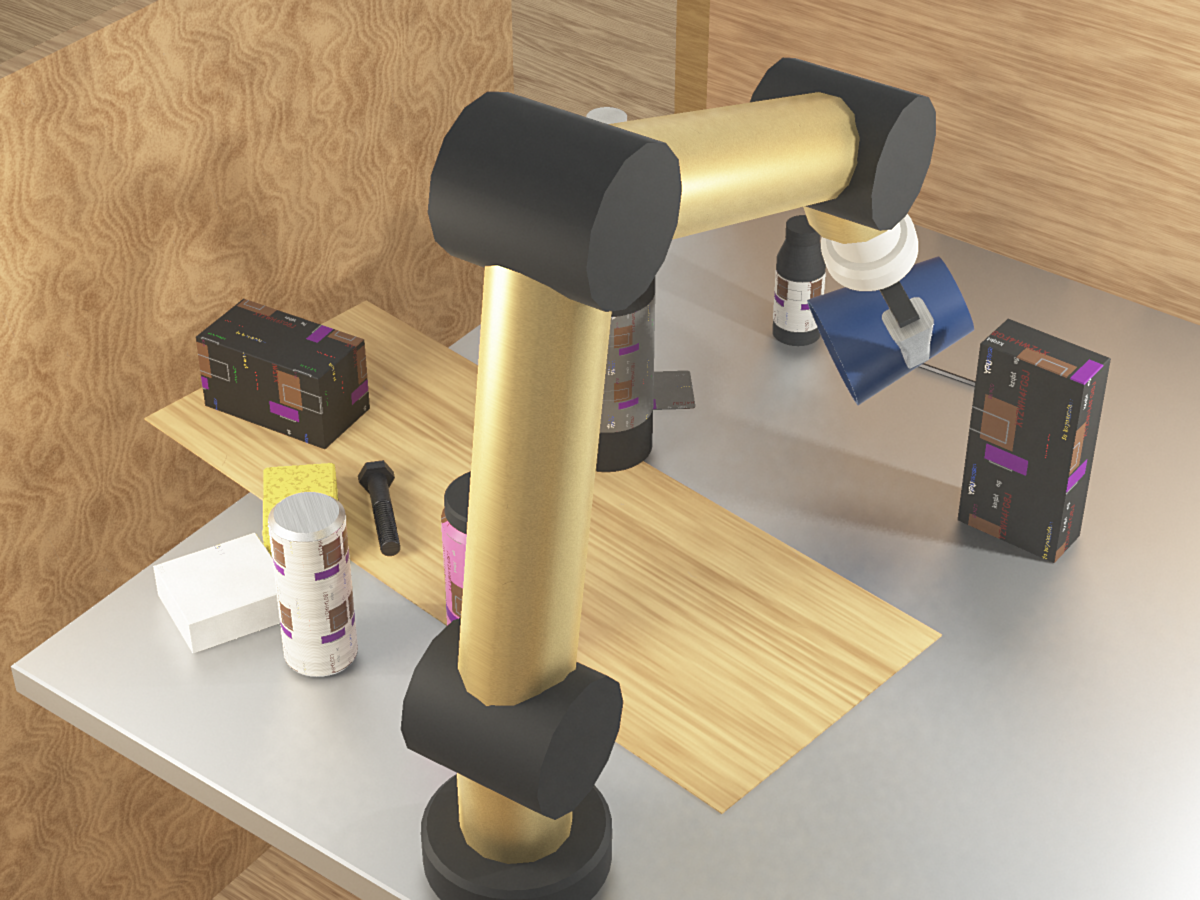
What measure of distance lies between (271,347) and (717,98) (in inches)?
22.93

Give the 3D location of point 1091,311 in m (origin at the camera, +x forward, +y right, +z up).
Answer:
(1.927, 0.437, 0.123)

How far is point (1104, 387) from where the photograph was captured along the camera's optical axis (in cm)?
159.0

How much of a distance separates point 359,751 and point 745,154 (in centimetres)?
50.5

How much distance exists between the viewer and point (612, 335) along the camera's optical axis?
166.0 cm

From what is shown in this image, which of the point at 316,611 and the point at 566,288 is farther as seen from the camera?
the point at 316,611

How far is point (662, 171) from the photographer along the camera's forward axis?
3.775ft

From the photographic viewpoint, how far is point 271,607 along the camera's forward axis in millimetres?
1587

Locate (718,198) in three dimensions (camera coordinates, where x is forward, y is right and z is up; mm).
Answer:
(1258, 69, 146)

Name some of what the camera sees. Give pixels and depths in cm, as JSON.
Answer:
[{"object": "box", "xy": [284, 373], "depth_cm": 173.7}, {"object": "bolt", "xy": [381, 503], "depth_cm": 167.8}]

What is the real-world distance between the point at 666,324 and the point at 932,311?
331mm

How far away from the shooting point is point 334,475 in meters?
1.681

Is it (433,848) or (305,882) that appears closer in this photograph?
(433,848)

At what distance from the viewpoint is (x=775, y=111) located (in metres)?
1.349

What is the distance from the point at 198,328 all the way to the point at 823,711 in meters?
0.785

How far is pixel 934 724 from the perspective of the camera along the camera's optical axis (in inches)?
59.73

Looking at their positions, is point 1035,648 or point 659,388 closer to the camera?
point 1035,648

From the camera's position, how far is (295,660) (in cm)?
154.6
